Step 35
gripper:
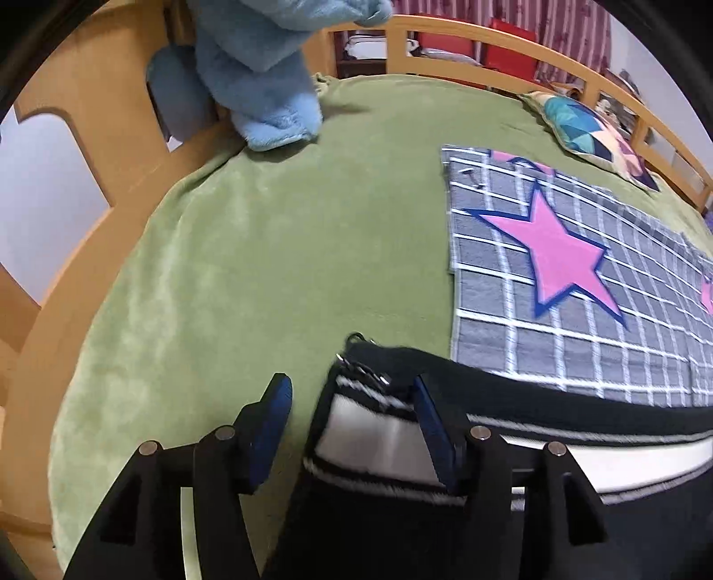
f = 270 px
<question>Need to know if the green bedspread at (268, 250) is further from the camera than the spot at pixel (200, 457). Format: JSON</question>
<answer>{"value": true}</answer>
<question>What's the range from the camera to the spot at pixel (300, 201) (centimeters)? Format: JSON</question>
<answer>{"value_cm": 25.7}</answer>
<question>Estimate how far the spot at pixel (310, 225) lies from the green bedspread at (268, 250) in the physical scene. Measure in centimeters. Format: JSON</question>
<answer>{"value_cm": 4.5}</answer>
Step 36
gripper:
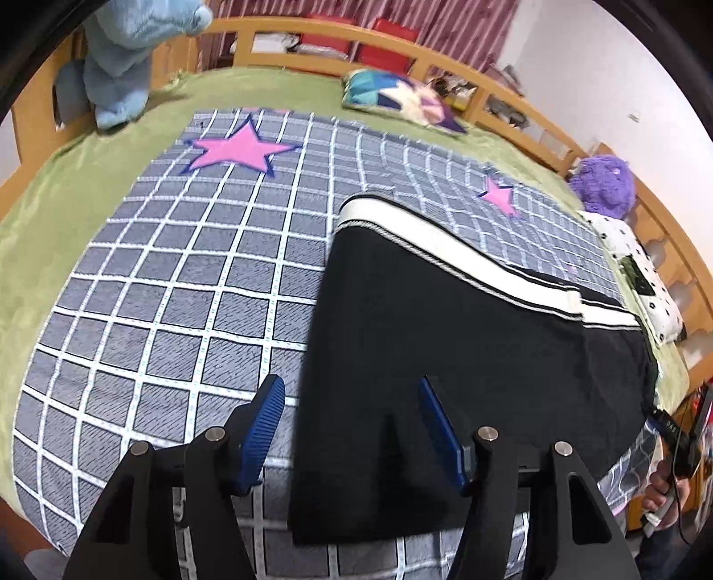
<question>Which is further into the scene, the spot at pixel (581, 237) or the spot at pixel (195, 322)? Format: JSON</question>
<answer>{"value": "spot at pixel (581, 237)"}</answer>
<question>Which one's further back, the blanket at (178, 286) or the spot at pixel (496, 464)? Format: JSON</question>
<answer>{"value": "blanket at (178, 286)"}</answer>
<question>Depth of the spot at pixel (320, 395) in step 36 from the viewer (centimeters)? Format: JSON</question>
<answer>{"value_cm": 14.8}</answer>
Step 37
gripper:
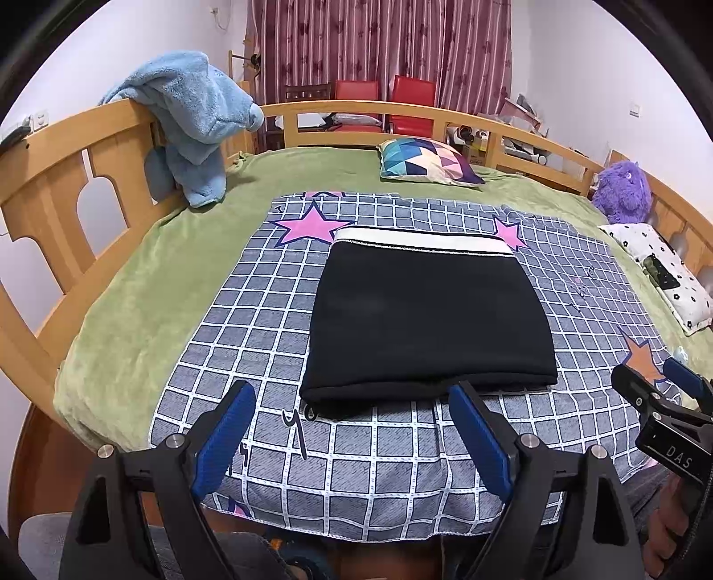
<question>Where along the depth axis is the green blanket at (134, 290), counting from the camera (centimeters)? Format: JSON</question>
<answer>{"value_cm": 40.7}</answer>
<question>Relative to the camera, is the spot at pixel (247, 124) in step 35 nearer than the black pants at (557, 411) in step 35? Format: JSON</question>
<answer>{"value": false}</answer>
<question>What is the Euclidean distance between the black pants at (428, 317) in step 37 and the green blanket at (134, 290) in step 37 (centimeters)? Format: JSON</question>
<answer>{"value_cm": 52.1}</answer>
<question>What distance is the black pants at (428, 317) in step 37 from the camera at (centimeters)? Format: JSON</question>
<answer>{"value_cm": 32.1}</answer>
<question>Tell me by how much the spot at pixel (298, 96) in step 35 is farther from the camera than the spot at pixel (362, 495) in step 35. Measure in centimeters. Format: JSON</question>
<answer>{"value_cm": 21.3}</answer>
